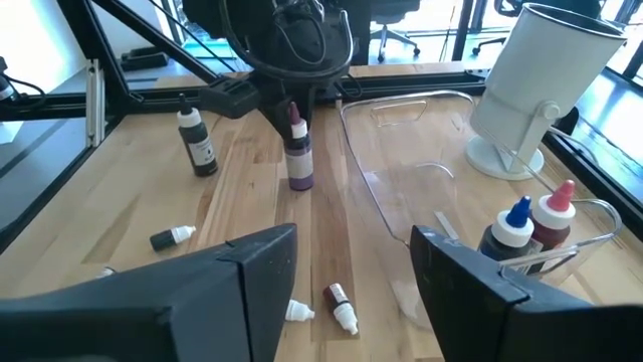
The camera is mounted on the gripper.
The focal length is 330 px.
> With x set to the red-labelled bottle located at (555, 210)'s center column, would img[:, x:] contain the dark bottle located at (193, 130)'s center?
no
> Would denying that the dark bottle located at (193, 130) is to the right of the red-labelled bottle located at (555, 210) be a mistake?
no
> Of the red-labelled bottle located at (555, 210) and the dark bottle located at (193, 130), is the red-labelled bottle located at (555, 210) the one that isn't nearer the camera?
no
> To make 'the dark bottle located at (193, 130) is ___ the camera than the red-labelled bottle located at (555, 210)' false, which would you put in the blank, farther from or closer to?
closer to
